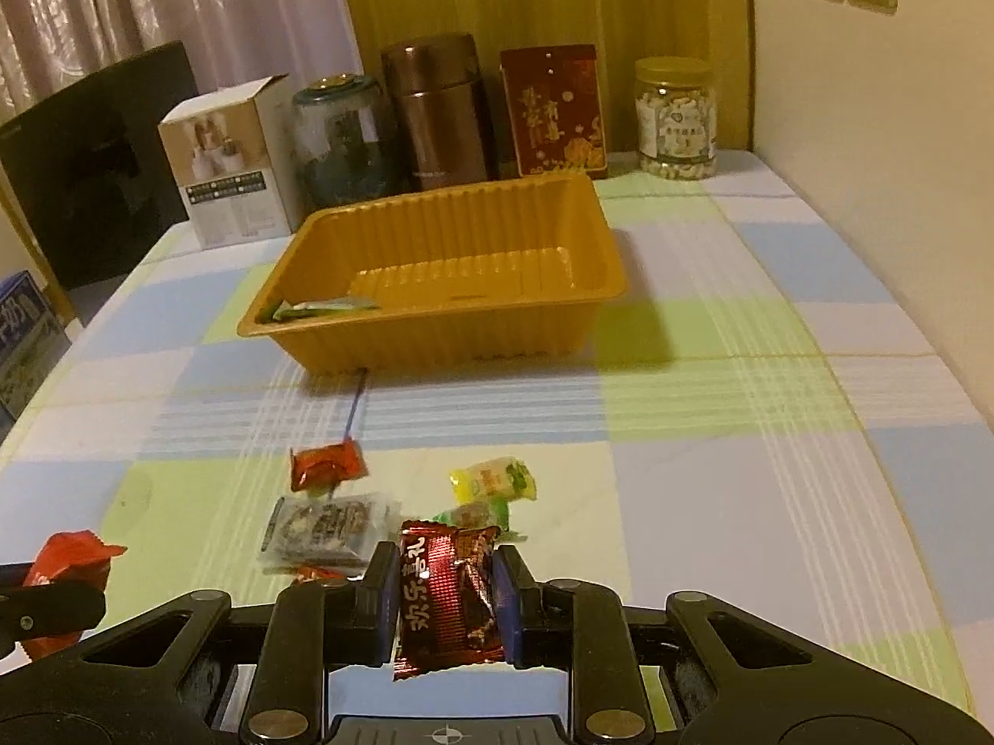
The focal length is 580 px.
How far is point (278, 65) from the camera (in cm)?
133.3
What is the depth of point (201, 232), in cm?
65.7
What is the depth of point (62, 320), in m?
0.981
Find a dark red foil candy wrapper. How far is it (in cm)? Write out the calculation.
Location: (448, 600)
Opposite edges: (442, 524), (451, 667)
Apparent size = sqrt((451 - 442)^2 + (667 - 524)^2) = 143 px
Real size: about 3.4 cm
Depth = focal length * real size / apparent size = 580 * 3.4 / 143 = 13.8 cm
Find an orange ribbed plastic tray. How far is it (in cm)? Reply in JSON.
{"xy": [448, 342], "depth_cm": 39.7}
